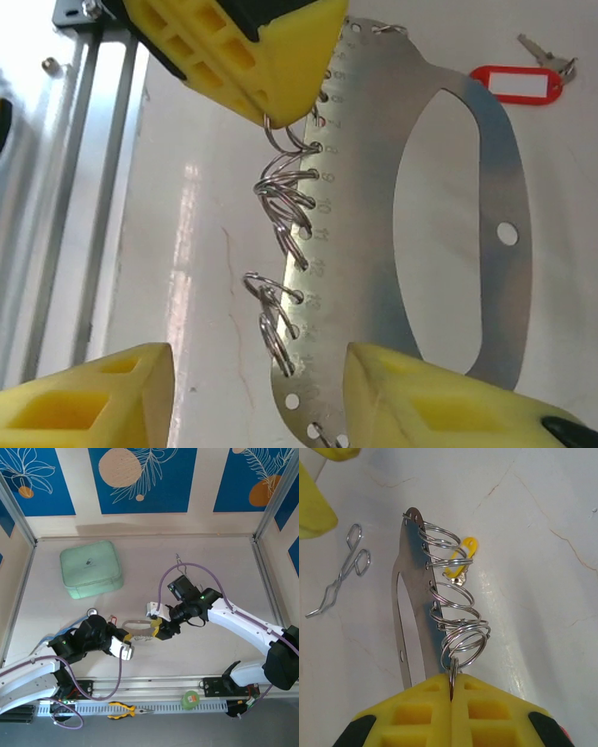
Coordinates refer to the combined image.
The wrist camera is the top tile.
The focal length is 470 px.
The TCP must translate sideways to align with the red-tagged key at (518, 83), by 14.6 centimeters right.
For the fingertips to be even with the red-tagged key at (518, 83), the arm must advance 19.7 centimeters.
